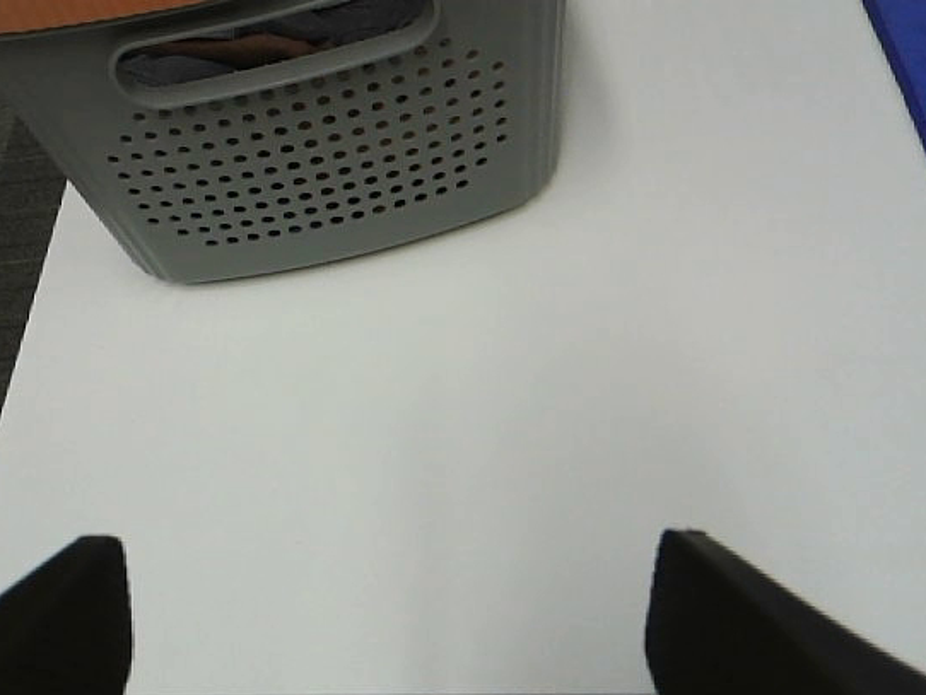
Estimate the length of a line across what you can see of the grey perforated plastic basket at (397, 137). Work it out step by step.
Physical size ≈ 21.9 cm
Edge pixels: (60, 165), (558, 87)
Size in the image = sqrt((558 - 60)^2 + (165 - 87)^2) = 504 px
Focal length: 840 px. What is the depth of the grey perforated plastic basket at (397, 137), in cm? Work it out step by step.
Distance from the camera = focal length * physical size / size in the image = 840 * 21.9 / 504 = 36.5 cm
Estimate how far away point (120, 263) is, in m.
0.462
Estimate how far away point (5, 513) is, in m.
0.395
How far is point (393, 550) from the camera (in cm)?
35.3
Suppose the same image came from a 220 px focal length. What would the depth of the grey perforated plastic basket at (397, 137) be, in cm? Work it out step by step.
Distance from the camera = focal length * physical size / size in the image = 220 * 21.9 / 504 = 9.6 cm
